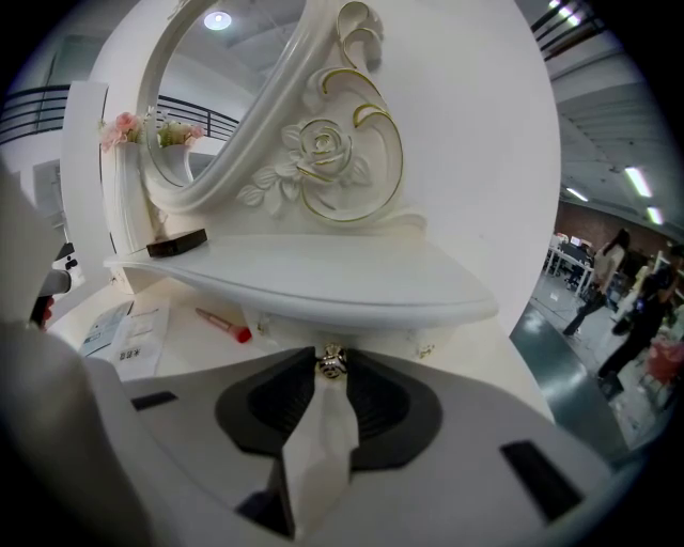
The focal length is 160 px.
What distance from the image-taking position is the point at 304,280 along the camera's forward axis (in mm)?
91

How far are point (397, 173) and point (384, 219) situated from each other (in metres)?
0.051

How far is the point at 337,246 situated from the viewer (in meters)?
0.153

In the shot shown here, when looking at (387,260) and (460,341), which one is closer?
(387,260)

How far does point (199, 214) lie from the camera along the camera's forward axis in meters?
0.213

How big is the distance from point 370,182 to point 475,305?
145 mm

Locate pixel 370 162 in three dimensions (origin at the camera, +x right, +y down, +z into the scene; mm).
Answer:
(33, -112, 144)

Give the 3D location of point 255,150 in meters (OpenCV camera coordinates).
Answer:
(-0.098, -0.148, 0.154)

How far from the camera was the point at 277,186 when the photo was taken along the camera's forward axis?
0.179 meters

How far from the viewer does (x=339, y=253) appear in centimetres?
13.8

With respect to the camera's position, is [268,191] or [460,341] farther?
[268,191]

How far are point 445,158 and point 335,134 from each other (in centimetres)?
12.5

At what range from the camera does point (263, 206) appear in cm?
19.5

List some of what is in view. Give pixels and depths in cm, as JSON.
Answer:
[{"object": "red cap", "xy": [244, 334], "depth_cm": 15.3}]

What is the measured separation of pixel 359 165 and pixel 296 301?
14.9 cm

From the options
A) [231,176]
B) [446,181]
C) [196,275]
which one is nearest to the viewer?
[196,275]

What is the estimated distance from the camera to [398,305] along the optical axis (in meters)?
0.071

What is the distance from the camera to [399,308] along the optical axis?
0.069 metres
